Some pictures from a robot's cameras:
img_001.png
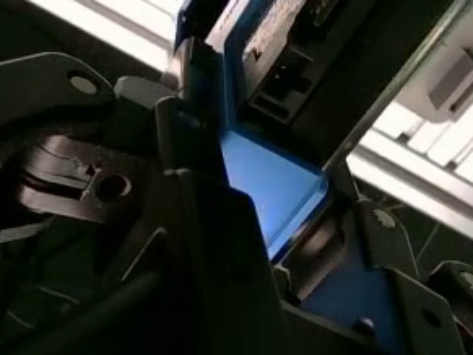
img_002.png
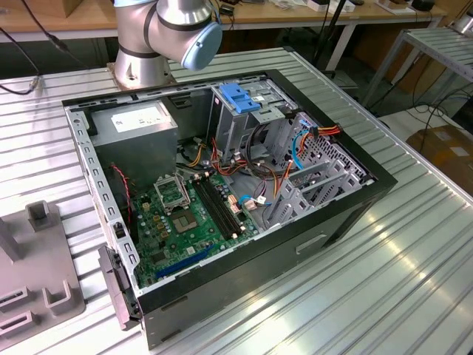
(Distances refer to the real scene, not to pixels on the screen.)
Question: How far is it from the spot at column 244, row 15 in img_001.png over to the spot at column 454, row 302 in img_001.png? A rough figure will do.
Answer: I get 8 centimeters.

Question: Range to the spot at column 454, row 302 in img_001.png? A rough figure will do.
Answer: 12 centimeters from the camera.

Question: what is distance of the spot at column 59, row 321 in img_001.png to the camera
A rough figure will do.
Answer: Somewhere near 7 centimeters.

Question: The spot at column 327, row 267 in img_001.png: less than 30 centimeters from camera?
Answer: Yes.

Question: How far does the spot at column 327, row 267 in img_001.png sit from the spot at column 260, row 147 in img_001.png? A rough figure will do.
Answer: Just about 3 centimeters.

